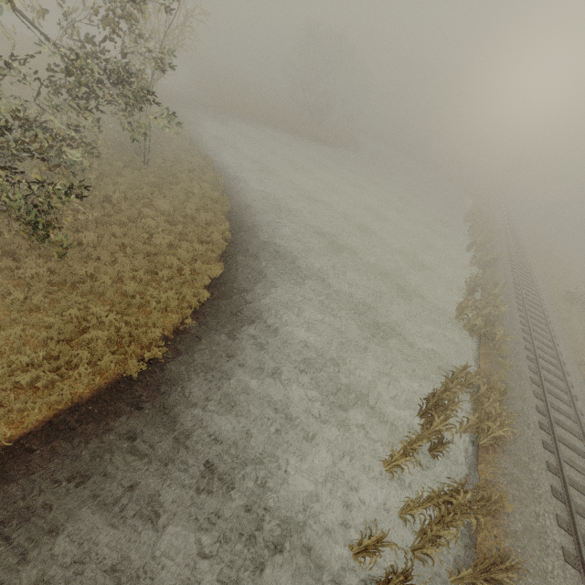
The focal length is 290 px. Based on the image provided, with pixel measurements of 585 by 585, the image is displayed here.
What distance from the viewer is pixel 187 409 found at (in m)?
8.52

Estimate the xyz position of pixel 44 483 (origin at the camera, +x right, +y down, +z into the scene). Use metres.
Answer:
(-5.37, 4.13, 6.33)

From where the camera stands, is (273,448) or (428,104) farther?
(428,104)

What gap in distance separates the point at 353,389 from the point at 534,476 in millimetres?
6773

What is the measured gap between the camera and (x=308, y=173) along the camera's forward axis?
3011 centimetres

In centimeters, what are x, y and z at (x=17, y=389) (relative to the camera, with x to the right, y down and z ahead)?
(-690, 245, 735)

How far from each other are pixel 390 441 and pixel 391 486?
1460 mm

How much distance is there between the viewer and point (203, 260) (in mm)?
13141

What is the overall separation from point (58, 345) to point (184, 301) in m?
4.22

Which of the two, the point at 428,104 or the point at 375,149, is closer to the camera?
the point at 375,149

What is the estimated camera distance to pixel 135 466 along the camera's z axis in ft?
23.4

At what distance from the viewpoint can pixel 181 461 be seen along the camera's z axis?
24.8 ft

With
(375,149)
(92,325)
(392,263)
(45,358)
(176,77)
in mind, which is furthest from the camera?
(375,149)

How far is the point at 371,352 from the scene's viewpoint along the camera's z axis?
13.3m

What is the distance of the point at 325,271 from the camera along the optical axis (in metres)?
16.9

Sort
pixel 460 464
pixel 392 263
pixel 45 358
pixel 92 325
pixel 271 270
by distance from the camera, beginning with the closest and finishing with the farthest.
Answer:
1. pixel 45 358
2. pixel 92 325
3. pixel 460 464
4. pixel 271 270
5. pixel 392 263

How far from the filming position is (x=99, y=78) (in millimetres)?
8891

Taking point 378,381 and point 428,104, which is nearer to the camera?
point 378,381

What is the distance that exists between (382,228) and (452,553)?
22253 millimetres

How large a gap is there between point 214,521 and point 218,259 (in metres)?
10.2
